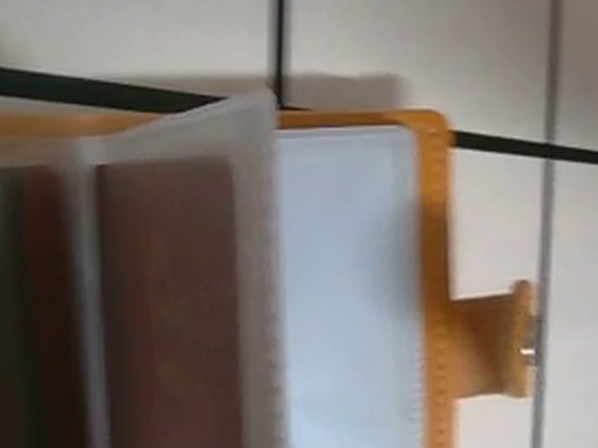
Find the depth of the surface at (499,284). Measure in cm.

about 21.2 cm

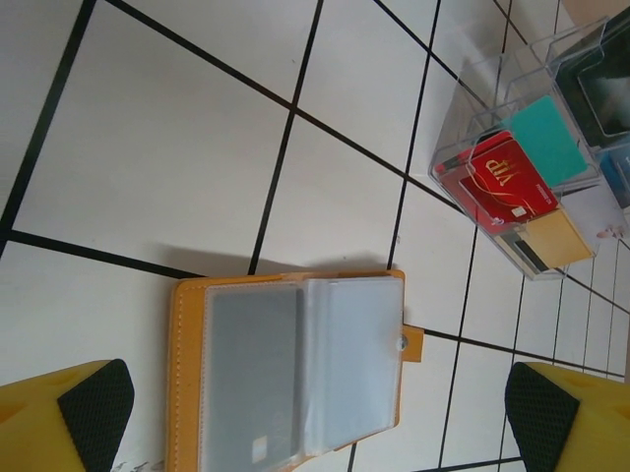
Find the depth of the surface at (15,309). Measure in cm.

about 13.6 cm

